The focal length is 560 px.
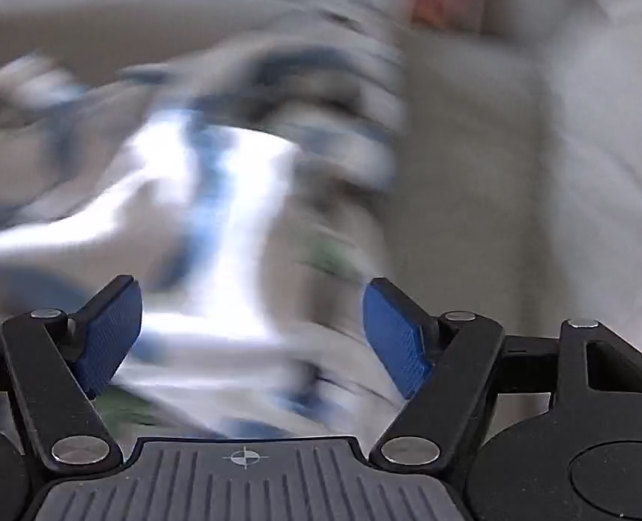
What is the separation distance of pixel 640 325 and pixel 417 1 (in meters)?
0.430

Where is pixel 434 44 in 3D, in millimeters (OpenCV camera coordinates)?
(130, -234, 577)

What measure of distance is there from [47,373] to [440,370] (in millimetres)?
57

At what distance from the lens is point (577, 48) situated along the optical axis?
0.545 metres

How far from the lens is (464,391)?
77mm

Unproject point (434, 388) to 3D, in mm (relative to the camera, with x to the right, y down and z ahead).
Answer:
(16, 18, 77)

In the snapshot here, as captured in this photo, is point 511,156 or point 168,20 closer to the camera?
point 511,156

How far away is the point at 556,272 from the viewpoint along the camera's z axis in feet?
1.230

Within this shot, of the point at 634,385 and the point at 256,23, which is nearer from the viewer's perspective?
the point at 634,385

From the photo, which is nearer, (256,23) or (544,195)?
(544,195)

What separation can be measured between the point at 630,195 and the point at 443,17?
30.3cm

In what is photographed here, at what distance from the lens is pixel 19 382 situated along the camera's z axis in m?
0.070

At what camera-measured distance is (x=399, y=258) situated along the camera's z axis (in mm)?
380

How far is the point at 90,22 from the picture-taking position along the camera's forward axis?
1.962ft

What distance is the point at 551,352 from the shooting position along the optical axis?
8.9 centimetres

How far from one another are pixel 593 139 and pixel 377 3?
0.974 feet

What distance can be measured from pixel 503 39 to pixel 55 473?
24.52 inches

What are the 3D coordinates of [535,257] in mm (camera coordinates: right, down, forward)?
(159, 2, 395)

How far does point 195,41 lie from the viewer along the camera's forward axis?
0.581m

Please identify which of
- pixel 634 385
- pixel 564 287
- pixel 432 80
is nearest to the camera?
pixel 634 385

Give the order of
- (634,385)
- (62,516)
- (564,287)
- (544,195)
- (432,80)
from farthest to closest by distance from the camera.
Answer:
(432,80) > (544,195) > (564,287) > (634,385) > (62,516)

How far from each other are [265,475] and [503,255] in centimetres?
36.5

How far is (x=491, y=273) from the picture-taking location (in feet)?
1.248
